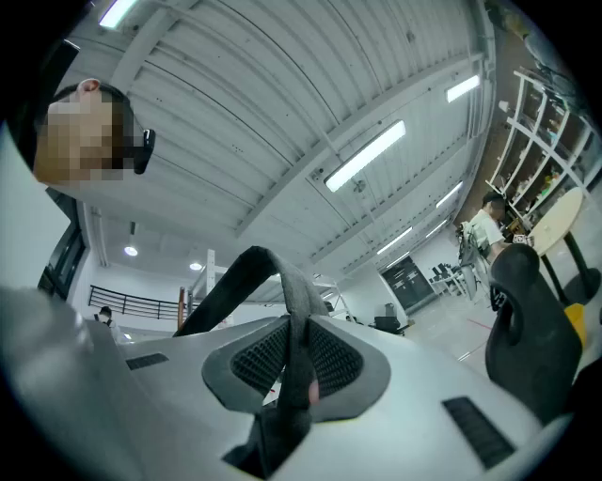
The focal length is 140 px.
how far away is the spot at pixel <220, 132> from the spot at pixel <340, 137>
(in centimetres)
119.5 centimetres
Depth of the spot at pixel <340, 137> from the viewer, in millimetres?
1273 millimetres
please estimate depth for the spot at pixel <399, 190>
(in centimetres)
258.3 centimetres
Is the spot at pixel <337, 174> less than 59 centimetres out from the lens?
No
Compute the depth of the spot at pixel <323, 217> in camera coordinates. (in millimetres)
2474 millimetres
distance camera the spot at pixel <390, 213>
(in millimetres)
3044 millimetres
